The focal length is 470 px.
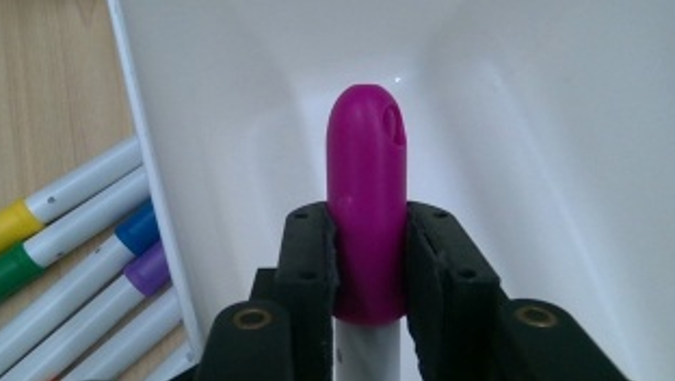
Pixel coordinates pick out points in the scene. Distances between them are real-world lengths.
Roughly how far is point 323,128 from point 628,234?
0.151 metres

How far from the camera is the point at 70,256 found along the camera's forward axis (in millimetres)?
212

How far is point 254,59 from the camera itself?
0.204m

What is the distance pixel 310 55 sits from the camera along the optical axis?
218mm

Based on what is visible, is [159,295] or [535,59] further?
[535,59]

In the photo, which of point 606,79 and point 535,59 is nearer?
point 606,79

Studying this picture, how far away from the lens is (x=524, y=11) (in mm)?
217

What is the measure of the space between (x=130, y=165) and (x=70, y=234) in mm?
40

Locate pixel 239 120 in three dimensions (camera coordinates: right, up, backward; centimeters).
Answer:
(-4.7, 3.3, -22.5)

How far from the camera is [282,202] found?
0.228 m

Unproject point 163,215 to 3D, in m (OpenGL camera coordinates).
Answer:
(-0.030, -0.004, -0.079)

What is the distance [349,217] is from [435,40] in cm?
17.5

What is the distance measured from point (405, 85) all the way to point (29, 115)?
0.624 feet

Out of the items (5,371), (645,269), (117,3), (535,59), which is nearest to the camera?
(117,3)

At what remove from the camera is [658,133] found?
0.612ft

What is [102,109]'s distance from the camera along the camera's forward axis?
23.5 cm

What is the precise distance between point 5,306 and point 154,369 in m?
0.074

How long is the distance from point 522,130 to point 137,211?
19.4cm

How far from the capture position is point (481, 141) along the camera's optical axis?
248 mm

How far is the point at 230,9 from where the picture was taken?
17.1 cm

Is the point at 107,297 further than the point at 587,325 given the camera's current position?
No

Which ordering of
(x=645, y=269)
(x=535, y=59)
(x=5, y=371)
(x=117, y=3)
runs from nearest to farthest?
(x=117, y=3) → (x=5, y=371) → (x=645, y=269) → (x=535, y=59)

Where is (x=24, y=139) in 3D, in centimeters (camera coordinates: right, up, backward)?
(-15.3, 2.5, -22.6)
